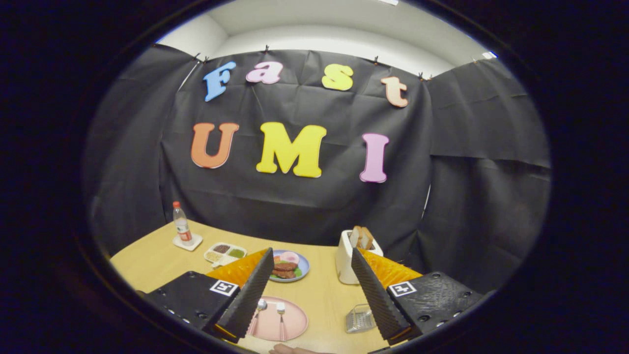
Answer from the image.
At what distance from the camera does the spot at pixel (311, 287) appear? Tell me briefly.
16.3 inches or so.
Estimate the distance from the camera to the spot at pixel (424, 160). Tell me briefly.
About 32.5 inches.
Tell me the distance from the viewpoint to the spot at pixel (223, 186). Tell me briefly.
About 29.6 inches.
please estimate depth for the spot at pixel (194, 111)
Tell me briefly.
I'd say 27.0 inches.
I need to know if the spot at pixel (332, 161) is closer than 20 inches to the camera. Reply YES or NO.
NO
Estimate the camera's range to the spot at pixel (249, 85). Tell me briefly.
28.6 inches from the camera.
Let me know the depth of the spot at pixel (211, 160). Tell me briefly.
It's 28.8 inches away.
